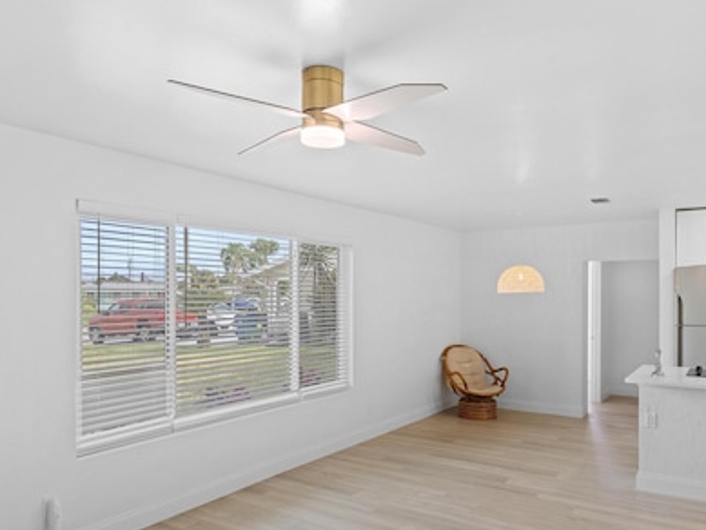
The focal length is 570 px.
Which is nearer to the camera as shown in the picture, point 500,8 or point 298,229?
point 500,8

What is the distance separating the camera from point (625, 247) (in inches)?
269

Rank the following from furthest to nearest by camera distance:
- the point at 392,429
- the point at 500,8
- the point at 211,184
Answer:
the point at 392,429
the point at 211,184
the point at 500,8

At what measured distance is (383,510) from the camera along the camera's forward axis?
413 cm

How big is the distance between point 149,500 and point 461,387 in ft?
13.8

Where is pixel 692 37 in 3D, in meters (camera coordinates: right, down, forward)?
(1.24, -0.83, 2.02)

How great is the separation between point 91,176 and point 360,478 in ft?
10.4

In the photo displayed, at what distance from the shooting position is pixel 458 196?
210 inches

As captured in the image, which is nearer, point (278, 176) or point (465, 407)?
point (278, 176)

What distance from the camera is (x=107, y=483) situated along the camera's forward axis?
3773 mm

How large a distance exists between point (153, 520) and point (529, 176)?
3.76m

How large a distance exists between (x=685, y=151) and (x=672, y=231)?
2587mm

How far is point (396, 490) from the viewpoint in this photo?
179 inches

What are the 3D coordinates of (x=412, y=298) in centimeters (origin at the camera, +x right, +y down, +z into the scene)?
(76, 43, 698)

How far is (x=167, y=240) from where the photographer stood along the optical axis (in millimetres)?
4260

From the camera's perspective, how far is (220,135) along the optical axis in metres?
3.46

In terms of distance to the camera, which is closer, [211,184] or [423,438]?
[211,184]

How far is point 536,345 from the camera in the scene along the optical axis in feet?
24.6

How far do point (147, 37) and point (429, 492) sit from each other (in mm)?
3802

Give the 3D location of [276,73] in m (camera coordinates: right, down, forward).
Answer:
(-0.31, -0.80, 2.47)

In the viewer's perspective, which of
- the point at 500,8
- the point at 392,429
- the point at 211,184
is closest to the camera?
the point at 500,8

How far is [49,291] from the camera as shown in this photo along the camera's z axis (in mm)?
3553

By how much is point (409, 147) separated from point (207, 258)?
94.4 inches
